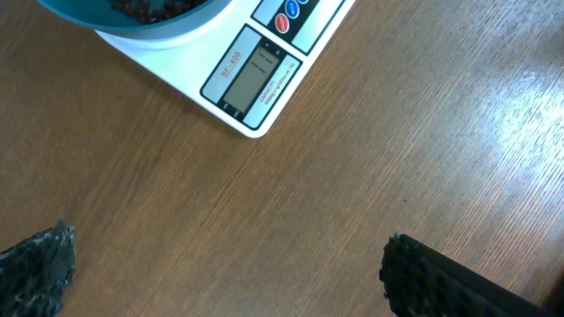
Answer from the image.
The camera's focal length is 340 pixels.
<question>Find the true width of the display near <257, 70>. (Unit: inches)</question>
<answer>0.8 in</answer>
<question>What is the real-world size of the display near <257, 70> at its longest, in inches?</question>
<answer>2.0 in</answer>
